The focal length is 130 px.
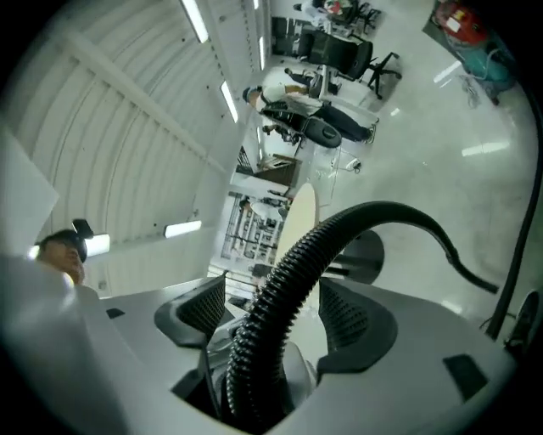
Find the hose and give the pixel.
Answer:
(339, 228)

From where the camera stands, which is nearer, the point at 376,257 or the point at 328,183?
the point at 376,257

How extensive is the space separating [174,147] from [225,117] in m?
1.823

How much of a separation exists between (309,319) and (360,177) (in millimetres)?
2186

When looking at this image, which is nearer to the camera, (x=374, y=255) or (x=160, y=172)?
(x=374, y=255)

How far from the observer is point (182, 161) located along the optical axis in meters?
2.135

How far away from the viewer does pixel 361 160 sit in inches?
61.41

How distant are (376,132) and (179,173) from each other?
10.916 feet

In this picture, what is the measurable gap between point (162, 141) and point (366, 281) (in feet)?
10.338

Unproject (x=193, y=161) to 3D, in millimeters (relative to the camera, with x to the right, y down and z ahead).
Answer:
(-1624, -1180, 2451)

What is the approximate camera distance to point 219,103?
7.776 ft

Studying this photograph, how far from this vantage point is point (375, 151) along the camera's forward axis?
1246 millimetres

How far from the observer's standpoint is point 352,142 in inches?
76.25

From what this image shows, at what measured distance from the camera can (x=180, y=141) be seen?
6.150 feet

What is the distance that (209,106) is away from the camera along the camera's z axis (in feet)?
7.067

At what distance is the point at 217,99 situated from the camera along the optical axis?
225.3cm

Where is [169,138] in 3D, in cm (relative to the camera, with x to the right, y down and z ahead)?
(-163.3, -125.6, 161.9)

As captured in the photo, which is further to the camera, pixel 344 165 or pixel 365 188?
pixel 344 165
